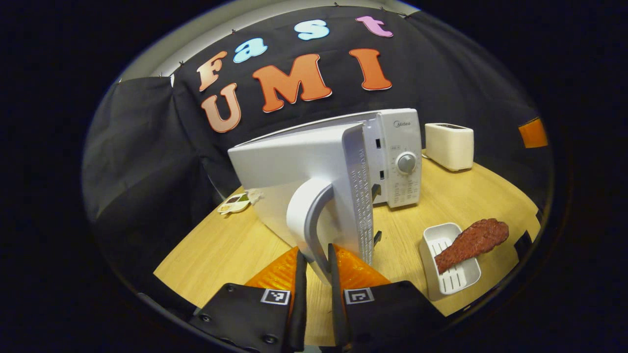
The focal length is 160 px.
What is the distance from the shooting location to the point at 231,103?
696 mm

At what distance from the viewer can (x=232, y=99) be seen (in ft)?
2.240

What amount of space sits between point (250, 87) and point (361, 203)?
862 millimetres

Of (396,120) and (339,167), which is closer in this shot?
(339,167)

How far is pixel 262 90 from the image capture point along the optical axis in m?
0.652

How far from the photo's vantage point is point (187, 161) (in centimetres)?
77.9

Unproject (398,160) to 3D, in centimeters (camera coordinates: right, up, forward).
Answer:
(15.4, 4.0, 25.6)

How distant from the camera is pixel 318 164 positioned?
111 mm

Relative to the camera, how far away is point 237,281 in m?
0.215

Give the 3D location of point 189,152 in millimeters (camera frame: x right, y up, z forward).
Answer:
(-841, 207, 800)

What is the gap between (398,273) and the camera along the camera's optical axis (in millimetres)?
171

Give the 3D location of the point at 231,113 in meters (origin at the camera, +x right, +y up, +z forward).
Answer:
(-0.467, 0.430, 0.728)

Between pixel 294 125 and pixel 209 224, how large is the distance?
2.097 feet

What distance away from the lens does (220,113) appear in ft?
2.397

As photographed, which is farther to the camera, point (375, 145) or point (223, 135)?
point (223, 135)

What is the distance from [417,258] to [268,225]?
0.319 metres

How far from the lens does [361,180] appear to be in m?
0.109

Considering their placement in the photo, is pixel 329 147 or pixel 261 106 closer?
pixel 329 147

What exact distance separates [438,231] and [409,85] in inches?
30.51

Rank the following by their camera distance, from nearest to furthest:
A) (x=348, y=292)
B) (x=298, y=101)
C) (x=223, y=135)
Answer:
(x=348, y=292), (x=298, y=101), (x=223, y=135)

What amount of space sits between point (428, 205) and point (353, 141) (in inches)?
12.61

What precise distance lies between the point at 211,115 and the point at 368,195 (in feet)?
3.373

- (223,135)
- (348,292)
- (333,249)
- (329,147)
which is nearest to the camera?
(348,292)
